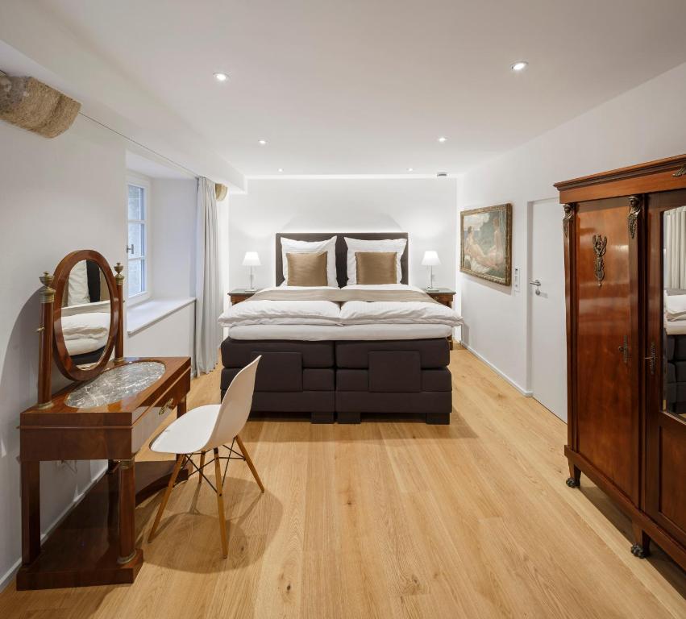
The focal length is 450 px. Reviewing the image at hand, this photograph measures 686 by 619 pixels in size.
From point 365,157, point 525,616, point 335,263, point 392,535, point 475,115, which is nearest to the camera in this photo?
point 525,616

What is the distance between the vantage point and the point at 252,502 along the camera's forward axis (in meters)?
2.37

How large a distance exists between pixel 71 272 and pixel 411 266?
15.2 ft

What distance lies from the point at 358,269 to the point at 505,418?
2.79 metres

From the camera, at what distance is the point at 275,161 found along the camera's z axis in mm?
4816

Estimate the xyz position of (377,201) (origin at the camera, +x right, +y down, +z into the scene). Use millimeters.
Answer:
(470, -1460, 6066)

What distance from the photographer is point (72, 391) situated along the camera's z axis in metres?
2.03

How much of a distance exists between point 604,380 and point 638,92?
1.68 metres

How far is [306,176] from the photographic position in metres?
5.98

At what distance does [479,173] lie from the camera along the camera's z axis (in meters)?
5.24

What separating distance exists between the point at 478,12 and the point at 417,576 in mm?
2256

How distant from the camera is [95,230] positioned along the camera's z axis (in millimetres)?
2502

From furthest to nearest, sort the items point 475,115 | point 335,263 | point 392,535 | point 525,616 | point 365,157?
point 335,263 → point 365,157 → point 475,115 → point 392,535 → point 525,616

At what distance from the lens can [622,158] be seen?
8.78 ft

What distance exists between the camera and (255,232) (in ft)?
20.0

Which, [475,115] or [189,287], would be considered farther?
[189,287]

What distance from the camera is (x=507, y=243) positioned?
4.32m

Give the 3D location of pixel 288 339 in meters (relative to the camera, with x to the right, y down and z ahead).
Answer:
(-0.42, 0.23, 3.44)

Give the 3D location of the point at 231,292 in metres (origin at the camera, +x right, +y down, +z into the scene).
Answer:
(-1.42, -0.22, 5.71)

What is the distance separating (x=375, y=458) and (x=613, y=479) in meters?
1.33

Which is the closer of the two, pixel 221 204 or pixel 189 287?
pixel 189 287

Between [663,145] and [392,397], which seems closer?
[663,145]

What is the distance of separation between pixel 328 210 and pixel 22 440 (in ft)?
15.9
